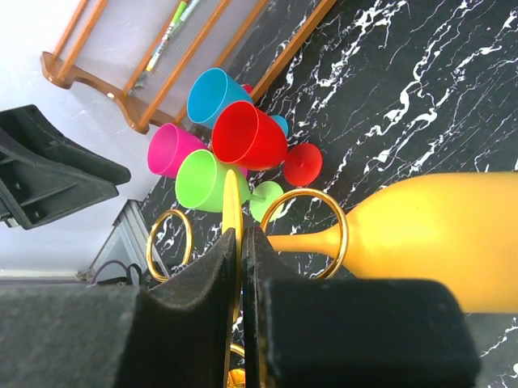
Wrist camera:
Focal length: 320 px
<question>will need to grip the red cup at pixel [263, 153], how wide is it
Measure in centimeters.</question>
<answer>It measures about 10.3 centimeters.</answer>
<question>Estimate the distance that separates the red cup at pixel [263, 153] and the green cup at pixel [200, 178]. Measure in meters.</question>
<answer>I get 0.126 meters.</answer>
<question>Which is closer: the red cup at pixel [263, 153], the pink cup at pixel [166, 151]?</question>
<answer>It's the red cup.</answer>
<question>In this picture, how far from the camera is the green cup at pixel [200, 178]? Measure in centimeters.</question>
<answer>It's about 48.0 centimeters away.</answer>
